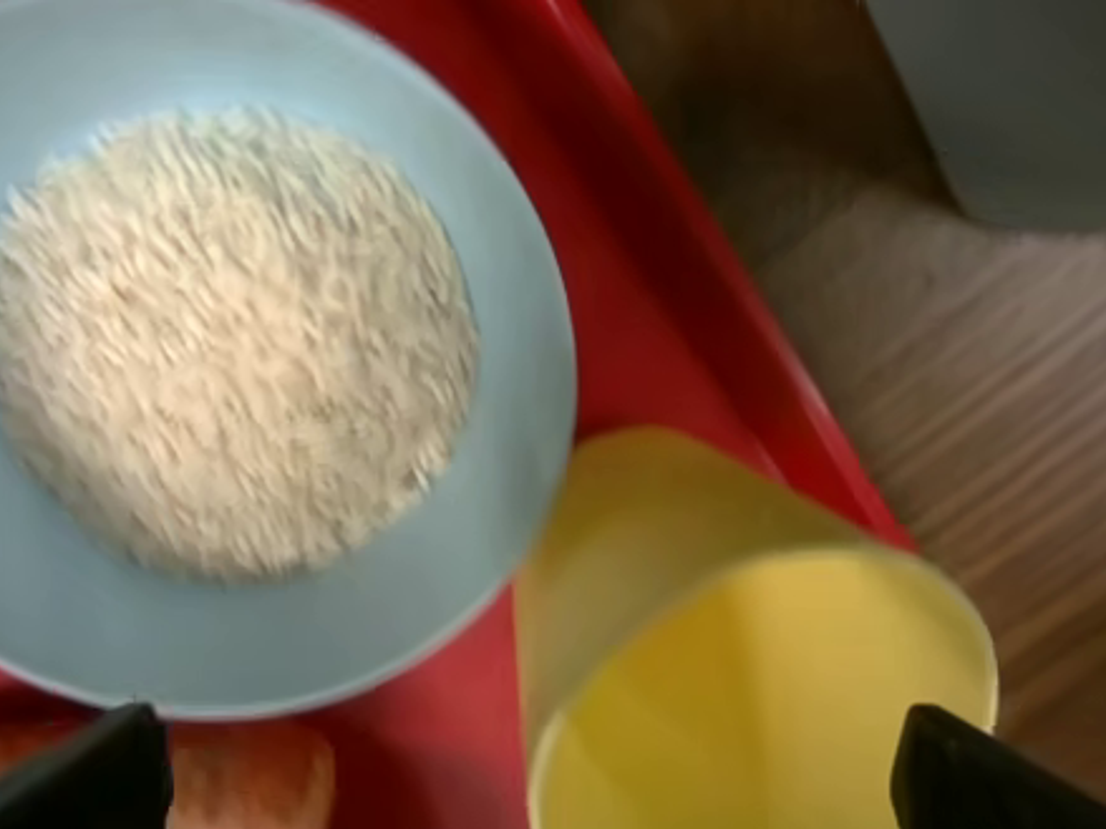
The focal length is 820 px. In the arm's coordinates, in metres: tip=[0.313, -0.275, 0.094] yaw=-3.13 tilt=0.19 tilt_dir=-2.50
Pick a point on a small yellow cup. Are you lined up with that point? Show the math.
Small yellow cup: at (764, 681)
Going straight down, the gripper lands at: (481, 517)
Gap right in the picture ≈ 0.063 m
Gap up in the picture ≈ -0.043 m
Picture right, in the arm's axes = (cos(yaw), sin(yaw)) = (cos(-3.13), sin(-3.13)) = (-1.000, -0.012)
Picture up, in the arm's axes = (-sin(yaw), cos(yaw)) = (0.012, -1.000)
Move = gap right * picture right + gap up * picture up = 0.063 * (-1.000, -0.012) + (-0.043) * (0.012, -1.000) = (-0.064, 0.042) m
Target = tip + move = (0.313, -0.275) + (-0.064, 0.042) = (0.249, -0.233) m
Length of the move = sqrt((-0.064)^2 + 0.042^2) = 0.077 m
Lined up (within 0.02 m)? 0.077 >= 0.02, so no
